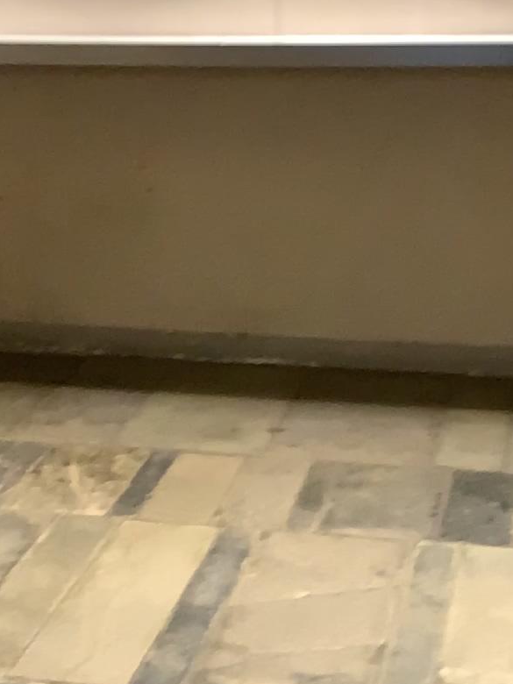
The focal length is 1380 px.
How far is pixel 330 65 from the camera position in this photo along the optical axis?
319cm

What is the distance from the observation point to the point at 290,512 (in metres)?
2.66

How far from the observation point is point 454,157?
10.6ft

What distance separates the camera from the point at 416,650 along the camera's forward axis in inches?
85.2

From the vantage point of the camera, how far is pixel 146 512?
2670 millimetres

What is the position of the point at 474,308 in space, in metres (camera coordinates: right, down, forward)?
(0.52, -0.08, 3.32)

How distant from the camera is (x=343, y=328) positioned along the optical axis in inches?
134

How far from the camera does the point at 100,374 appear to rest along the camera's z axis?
3.43m

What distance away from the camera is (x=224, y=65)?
3244 millimetres

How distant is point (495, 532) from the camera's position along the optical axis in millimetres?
2556
